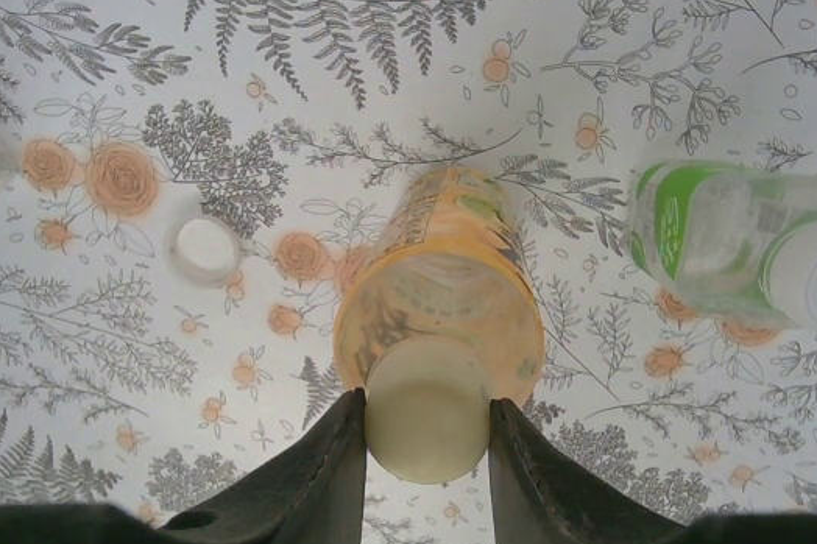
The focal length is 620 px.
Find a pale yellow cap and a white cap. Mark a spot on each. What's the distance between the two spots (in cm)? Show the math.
Pale yellow cap: at (426, 393), depth ≈ 13.7 cm
White cap: at (205, 250), depth ≈ 34.6 cm
Difference in the image plane ≈ 14.1 cm
Depth difference = 34.6 − 13.7 = 20.9 cm
Distance = √(difference in the image plane² + depth difference²) = √(14.1² + 20.9²) = 25.2 cm
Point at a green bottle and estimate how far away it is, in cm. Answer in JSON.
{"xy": [714, 237], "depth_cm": 21.8}
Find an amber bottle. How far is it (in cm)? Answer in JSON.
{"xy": [442, 292], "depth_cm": 16.7}
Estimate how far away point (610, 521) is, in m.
0.07
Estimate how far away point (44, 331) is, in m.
0.37
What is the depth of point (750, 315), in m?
0.22
